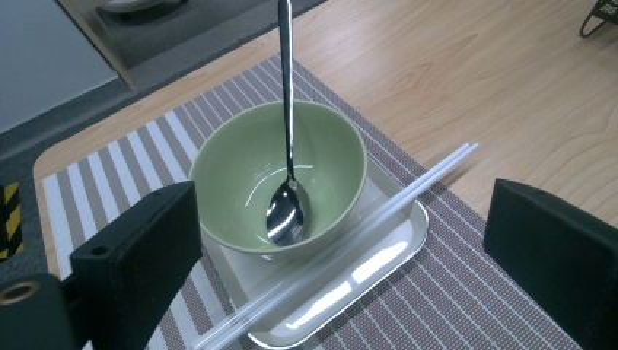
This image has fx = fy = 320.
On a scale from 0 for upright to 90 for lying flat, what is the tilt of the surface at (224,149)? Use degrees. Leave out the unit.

22

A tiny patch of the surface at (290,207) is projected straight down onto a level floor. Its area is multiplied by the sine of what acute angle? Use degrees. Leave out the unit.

69

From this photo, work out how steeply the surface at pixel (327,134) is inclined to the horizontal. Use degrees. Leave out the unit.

72

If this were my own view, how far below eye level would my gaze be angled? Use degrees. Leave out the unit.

56

